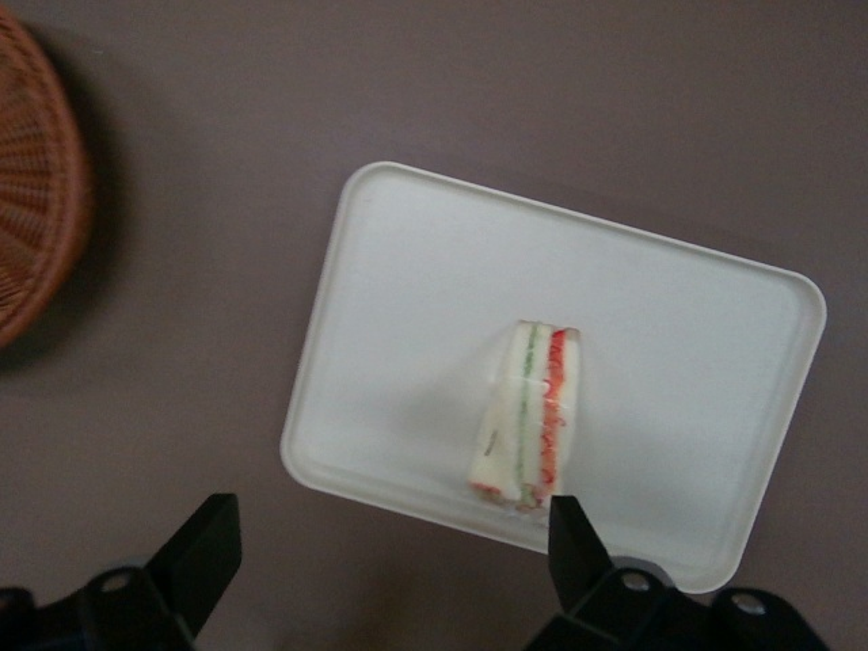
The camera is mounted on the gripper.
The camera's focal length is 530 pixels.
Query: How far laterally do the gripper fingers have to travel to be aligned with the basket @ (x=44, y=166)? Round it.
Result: The side offset from the fingertips to the basket works out to 11 inches to the left.
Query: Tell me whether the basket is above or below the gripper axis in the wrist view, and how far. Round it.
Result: The vertical component of the basket's offset from the gripper axis, in the wrist image, is 5 inches up.
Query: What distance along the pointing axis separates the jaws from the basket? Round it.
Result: The axial distance from the jaws to the basket is 11 inches.
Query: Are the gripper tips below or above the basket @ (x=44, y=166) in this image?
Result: In the image, the gripper tips are below the basket @ (x=44, y=166).
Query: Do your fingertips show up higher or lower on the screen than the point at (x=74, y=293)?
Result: In the frame, the fingertips appear lower than the point at (x=74, y=293).
